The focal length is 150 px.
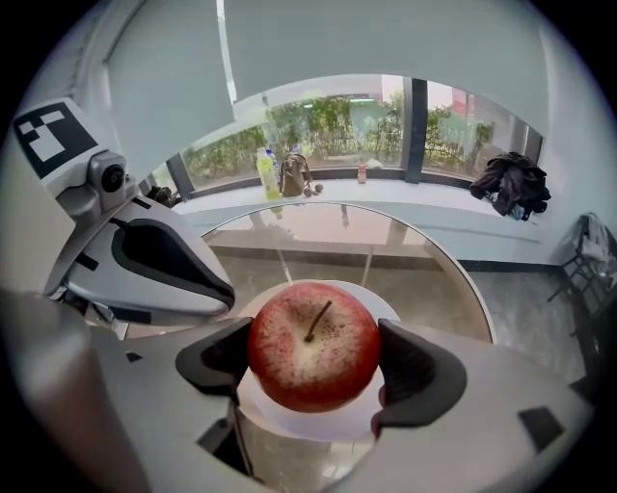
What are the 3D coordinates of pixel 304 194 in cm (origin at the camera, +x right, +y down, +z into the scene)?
(-2.9, -24.2, 63.6)

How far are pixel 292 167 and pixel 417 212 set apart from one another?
0.555m

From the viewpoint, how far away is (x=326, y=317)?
0.084 metres

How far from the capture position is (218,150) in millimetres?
867

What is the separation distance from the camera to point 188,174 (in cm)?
103.0

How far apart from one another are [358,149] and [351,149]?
0.039 meters

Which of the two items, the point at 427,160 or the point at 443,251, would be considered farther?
the point at 427,160

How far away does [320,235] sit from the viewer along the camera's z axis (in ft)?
1.234

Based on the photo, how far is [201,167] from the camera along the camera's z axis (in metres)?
0.977

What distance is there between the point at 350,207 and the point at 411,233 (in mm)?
159

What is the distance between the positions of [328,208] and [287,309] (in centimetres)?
33.2

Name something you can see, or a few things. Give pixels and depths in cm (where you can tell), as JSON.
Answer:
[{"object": "small white plate", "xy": [388, 310]}, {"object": "dark jacket", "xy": [511, 183]}, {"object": "red apple", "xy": [313, 345], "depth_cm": 7.3}, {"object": "curved window ledge", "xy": [424, 208]}, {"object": "yellow bottle", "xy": [265, 173], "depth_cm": 58.6}, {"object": "brown bag", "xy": [292, 177], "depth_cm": 60.5}]

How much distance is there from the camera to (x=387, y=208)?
0.528m

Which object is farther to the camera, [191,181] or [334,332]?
[191,181]

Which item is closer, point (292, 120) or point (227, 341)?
point (227, 341)

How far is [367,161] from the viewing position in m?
0.758

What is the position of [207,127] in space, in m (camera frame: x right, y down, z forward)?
(-0.616, -0.720, 0.615)

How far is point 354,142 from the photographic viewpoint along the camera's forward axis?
0.712 meters
